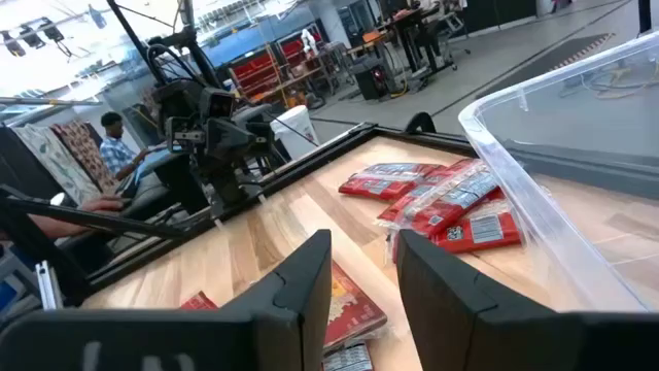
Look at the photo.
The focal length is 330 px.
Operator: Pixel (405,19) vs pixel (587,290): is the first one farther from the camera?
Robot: Yes
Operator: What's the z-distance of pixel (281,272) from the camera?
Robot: Around 0.07 m
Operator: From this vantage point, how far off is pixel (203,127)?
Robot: Around 0.57 m
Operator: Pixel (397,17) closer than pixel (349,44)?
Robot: Yes
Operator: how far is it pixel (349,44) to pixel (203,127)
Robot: Around 5.12 m
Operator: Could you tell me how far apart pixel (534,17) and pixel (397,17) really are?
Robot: Around 2.38 m
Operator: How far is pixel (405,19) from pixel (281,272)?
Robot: Around 5.08 m
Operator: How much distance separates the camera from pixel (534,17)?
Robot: Around 5.12 m
